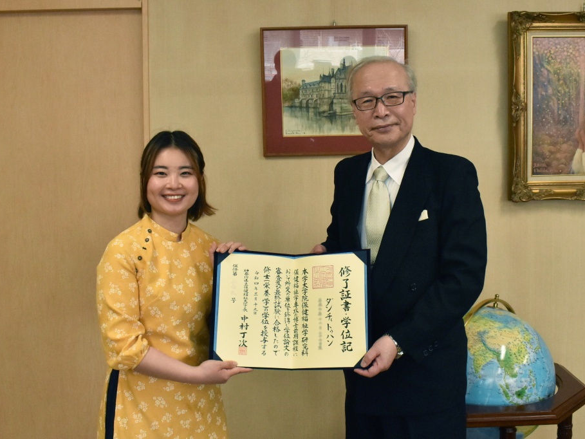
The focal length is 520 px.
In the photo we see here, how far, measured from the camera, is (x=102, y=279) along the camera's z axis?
155 cm

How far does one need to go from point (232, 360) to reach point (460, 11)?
6.67 ft

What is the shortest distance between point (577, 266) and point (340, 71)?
154 centimetres

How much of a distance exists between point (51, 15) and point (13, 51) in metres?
0.27

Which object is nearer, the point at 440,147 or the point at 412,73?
the point at 412,73

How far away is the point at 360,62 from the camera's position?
1728 mm

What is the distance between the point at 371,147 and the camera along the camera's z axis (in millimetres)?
2593

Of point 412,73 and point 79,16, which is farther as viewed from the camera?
point 79,16

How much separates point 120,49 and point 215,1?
0.54 metres

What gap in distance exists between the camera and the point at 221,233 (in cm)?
266

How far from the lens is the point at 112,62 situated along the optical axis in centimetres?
263

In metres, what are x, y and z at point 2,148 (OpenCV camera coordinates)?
(-1.49, -0.36, 2.65)

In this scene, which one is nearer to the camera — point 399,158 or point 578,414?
point 399,158

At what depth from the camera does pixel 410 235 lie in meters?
1.61

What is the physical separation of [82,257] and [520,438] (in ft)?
7.11

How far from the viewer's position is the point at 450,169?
164cm

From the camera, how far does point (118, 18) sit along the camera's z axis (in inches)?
103

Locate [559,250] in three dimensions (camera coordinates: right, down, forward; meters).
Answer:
(1.34, 0.16, 2.68)

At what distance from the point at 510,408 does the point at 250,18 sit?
80.5 inches

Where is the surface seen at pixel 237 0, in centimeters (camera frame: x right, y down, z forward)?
(-27, -107, 257)

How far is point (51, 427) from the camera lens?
2.70 meters
